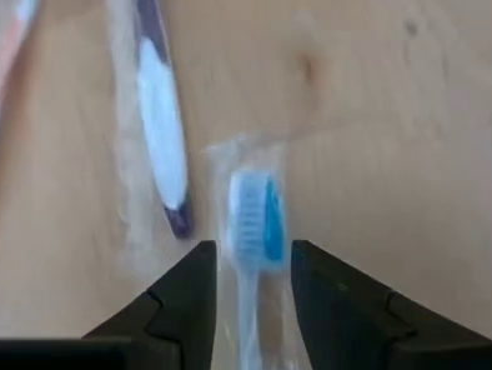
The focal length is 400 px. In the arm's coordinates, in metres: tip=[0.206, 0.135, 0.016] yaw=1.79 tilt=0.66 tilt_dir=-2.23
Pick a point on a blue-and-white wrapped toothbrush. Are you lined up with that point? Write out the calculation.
Blue-and-white wrapped toothbrush: at (251, 230)
Where the gripper would land if lowered straight down: (266, 253)
Offset right in the image ≈ -0.004 m
Offset up in the image ≈ 0.007 m
Image right, in the arm's axes = (cos(yaw), sin(yaw)) = (cos(1.79), sin(1.79)) = (-0.217, 0.976)
Image up, in the arm's axes = (-sin(yaw), cos(yaw)) = (-0.976, -0.217)
Move = offset right * image right + offset up * image up = -0.004 * (-0.217, 0.976) + 0.007 * (-0.976, -0.217) = (-0.006, -0.005) m
New position = tip + move = (0.206, 0.135) + (-0.006, -0.005) = (0.200, 0.130) m
Length of the move = sqrt((-0.006)^2 + (-0.005)^2) = 0.008 m
Lined up (within 0.02 m)? 0.008 < 0.02, so yes
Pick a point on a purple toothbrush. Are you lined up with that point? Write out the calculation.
Purple toothbrush: at (161, 109)
Where the gripper would land if lowered straight down: (266, 253)
Offset right in the image ≈ -0.037 m
Offset up in the image ≈ 0.049 m
Image right, in the arm's axes = (cos(yaw), sin(yaw)) = (cos(1.79), sin(1.79)) = (-0.217, 0.976)
Image up, in the arm's axes = (-sin(yaw), cos(yaw)) = (-0.976, -0.217)
Move = offset right * image right + offset up * image up = -0.037 * (-0.217, 0.976) + 0.049 * (-0.976, -0.217) = (-0.040, -0.047) m
New position = tip + move = (0.206, 0.135) + (-0.040, -0.047) = (0.166, 0.088) m
Length of the move = sqrt((-0.040)^2 + (-0.047)^2) = 0.062 m
Lined up (within 0.02 m)? 0.062 >= 0.02, so no
